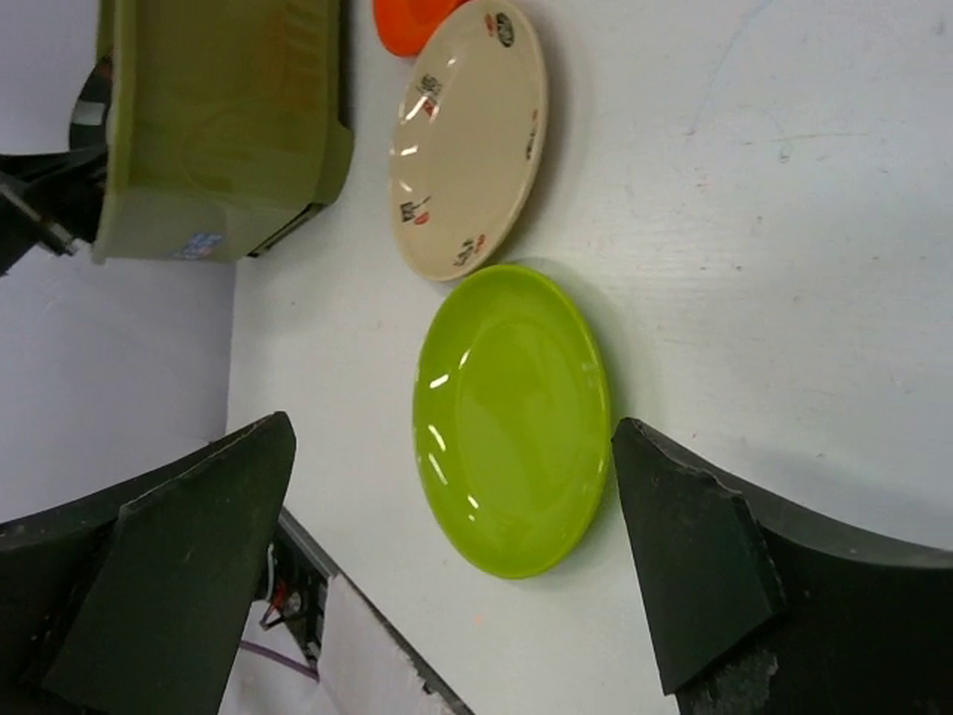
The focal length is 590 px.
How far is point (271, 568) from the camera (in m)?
0.576
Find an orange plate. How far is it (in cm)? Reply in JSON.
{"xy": [398, 26], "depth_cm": 38.8}
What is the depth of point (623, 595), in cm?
23.9
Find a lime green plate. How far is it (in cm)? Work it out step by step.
Pixel: (511, 393)
Opposite edges: (512, 265), (512, 577)
Size in pixels = 577 − 265 = 312 px
True size ≈ 14.6 cm
Depth = focal length × true size ÷ size in pixels = 590 × 14.6 ÷ 312 = 27.6 cm
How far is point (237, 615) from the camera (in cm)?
11.8
